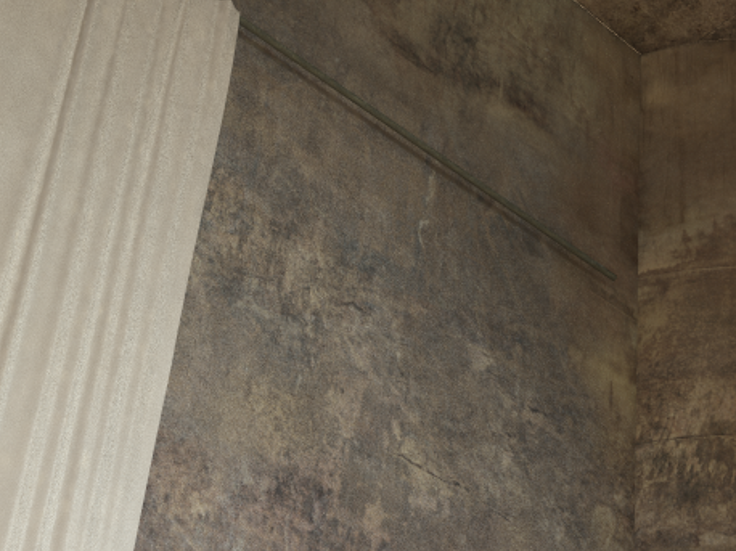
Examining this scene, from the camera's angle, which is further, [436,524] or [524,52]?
[524,52]

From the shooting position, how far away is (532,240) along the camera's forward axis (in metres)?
11.0

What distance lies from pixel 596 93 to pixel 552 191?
149 cm

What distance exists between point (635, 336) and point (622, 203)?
4.24ft

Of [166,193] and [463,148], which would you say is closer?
[166,193]

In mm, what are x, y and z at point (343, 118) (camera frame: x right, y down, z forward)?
(-167, -1046, 10218)

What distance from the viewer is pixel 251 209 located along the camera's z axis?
920 cm

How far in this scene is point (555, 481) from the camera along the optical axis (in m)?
9.89

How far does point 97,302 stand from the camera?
7871 mm

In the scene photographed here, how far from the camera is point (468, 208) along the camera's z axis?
10.7 m

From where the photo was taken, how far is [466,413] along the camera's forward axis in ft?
31.6

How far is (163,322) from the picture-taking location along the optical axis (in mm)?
8103

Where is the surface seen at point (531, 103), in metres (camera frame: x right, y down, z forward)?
(1.31, -1.33, 11.85)

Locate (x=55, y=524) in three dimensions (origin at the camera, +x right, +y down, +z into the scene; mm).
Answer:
(-1568, 1226, 7020)

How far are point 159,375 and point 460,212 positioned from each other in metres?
3.40

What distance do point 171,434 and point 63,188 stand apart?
145cm

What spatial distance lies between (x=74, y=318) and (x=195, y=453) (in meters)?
0.99

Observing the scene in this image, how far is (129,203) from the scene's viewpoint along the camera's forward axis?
8.34 metres

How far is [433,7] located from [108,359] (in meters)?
4.94

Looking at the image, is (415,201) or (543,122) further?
(543,122)

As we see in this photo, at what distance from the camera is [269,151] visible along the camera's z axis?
9565 mm

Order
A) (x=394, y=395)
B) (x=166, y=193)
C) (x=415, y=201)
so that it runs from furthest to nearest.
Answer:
(x=415, y=201), (x=394, y=395), (x=166, y=193)

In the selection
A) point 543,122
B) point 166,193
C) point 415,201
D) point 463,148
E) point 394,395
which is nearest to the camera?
point 166,193
